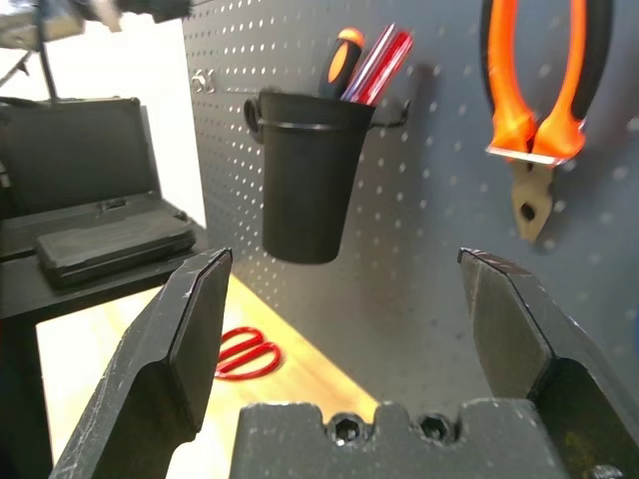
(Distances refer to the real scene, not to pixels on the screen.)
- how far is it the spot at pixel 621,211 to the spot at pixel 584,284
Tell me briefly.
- Roughly 47 mm in a straight line.
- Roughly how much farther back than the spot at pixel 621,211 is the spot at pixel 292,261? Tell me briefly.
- About 91 mm.
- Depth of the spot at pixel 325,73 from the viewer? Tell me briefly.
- 308 mm, roughly.
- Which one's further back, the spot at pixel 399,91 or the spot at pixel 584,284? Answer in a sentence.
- The spot at pixel 399,91 is the farther one.
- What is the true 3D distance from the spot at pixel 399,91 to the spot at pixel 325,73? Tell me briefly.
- approx 59 mm
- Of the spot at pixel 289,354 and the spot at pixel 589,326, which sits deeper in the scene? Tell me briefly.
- Looks like the spot at pixel 289,354.
